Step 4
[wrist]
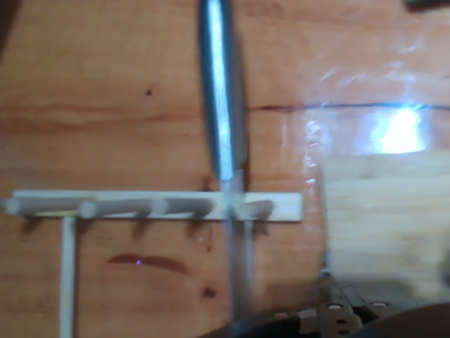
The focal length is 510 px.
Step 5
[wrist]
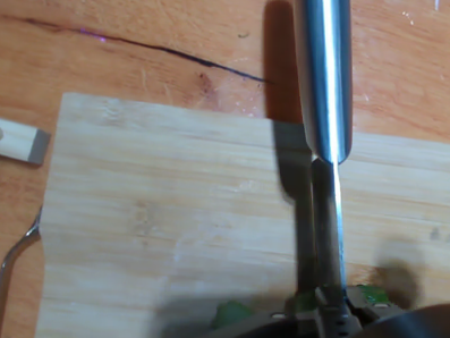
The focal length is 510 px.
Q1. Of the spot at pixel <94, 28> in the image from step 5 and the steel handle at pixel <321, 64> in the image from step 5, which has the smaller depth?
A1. the steel handle at pixel <321, 64> in the image from step 5

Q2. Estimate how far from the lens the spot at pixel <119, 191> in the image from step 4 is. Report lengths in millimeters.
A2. 386 mm

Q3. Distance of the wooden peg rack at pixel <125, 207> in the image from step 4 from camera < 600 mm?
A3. yep

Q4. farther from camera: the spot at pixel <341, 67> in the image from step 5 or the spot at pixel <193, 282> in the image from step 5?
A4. the spot at pixel <193, 282> in the image from step 5

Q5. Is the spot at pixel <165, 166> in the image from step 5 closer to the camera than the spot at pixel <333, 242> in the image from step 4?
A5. yep

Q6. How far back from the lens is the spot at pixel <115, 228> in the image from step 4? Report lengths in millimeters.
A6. 389 mm

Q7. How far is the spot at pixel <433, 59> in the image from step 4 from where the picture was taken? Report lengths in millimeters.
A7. 350 mm

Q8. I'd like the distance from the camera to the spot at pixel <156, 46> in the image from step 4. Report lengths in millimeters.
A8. 395 mm

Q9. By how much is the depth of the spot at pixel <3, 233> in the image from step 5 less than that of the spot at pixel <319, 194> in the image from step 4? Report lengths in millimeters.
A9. 60 mm

